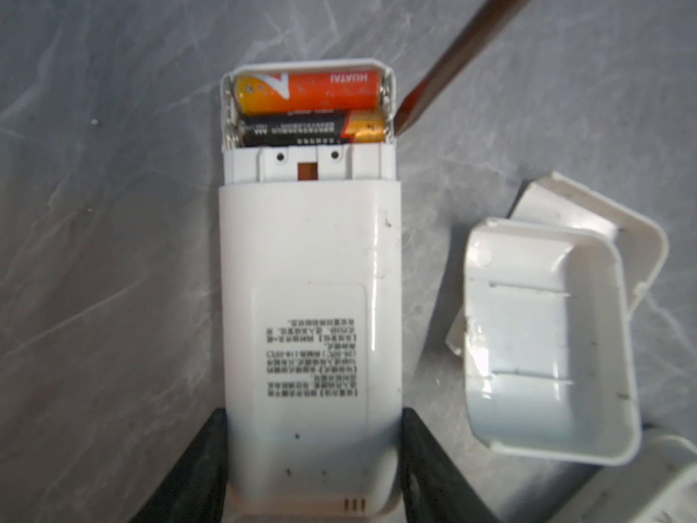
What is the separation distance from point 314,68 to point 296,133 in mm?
18

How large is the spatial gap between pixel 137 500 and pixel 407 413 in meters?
0.105

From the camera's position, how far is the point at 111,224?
0.325ft

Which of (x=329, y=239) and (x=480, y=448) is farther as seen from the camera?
(x=480, y=448)

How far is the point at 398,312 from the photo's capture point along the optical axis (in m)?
0.090

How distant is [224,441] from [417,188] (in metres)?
0.091

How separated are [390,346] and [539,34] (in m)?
0.100

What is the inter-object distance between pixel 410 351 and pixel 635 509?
0.070 m

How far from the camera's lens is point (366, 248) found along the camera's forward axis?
0.085 m

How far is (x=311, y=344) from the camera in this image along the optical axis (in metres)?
0.085

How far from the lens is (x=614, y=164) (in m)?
0.100

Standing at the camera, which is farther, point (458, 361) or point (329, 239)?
point (458, 361)

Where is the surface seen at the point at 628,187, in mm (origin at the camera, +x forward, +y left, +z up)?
(101, -84, 21)

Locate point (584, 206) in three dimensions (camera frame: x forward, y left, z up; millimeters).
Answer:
(98, -70, 16)

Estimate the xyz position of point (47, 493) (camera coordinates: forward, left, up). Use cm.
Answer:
(10.4, 11.7, -8.5)

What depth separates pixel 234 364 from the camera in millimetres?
85

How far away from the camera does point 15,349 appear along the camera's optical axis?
0.332 feet

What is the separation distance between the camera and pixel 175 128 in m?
0.098

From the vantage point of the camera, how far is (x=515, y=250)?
9.8 centimetres

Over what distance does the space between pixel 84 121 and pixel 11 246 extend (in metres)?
0.053
